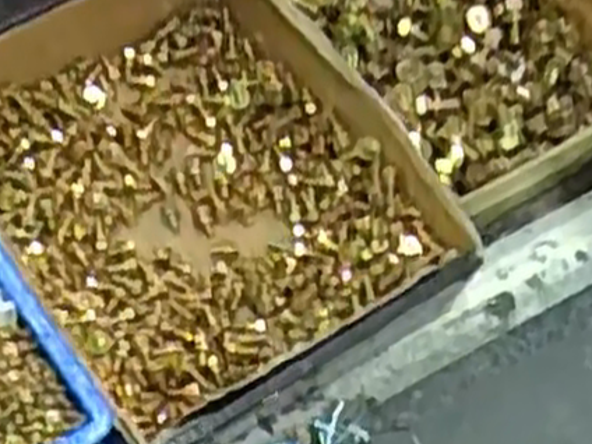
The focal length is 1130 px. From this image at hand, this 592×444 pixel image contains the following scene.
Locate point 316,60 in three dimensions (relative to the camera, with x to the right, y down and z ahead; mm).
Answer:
(8, -73, 525)

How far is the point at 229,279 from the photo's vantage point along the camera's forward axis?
0.490 m

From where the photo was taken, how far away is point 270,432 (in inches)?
18.46

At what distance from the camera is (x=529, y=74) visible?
1.856 ft

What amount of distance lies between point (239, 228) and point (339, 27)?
0.371 ft

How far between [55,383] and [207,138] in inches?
5.92

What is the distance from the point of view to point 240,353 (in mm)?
476

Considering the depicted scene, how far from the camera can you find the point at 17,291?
42.7 centimetres

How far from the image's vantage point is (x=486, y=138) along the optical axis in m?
0.539

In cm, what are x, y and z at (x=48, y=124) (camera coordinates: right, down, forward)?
(-11.1, -4.4, 50.0)

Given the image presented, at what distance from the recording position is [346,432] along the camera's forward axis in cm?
47.0

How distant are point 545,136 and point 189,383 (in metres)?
0.208

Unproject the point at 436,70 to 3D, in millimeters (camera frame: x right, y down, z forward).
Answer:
(66, -71, 558)

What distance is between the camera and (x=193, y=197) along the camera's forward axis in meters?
0.509

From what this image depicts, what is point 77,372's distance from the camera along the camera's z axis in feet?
1.386

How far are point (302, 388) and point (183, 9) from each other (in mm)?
188

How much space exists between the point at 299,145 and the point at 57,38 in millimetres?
118

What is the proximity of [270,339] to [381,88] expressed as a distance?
0.140 m
